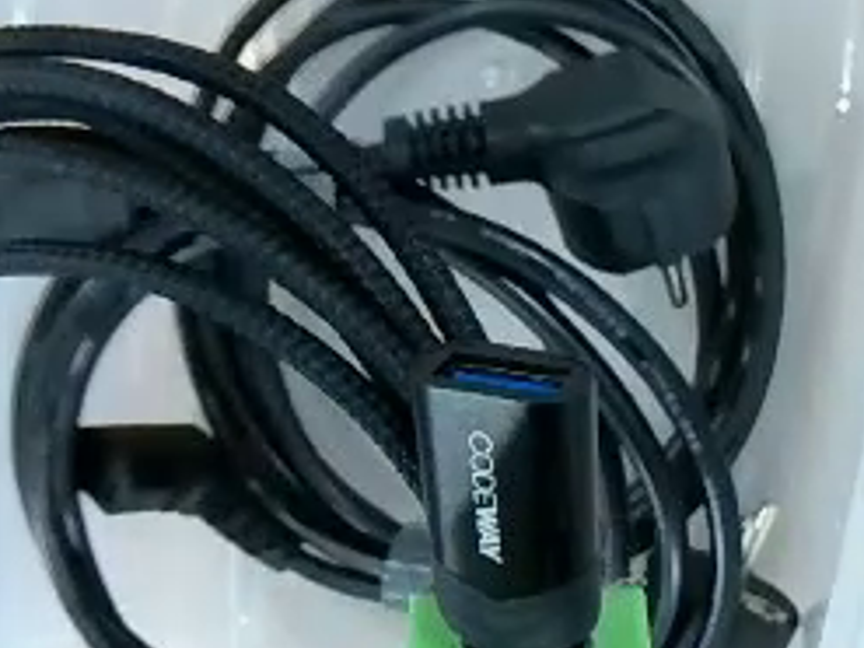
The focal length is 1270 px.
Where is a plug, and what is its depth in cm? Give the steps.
Position in the image: (624, 138)
Edges: (533, 87), (588, 264)
Size in the image = √((588 - 533)² + (264 - 87)²) = 185 px
True size ≈ 3.5 cm
Depth = focal length × true size / size in the image = 1270 × 3.5 / 185 = 24.0 cm
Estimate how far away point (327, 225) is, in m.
0.145
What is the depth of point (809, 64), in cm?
27.3
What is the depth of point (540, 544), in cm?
12.3
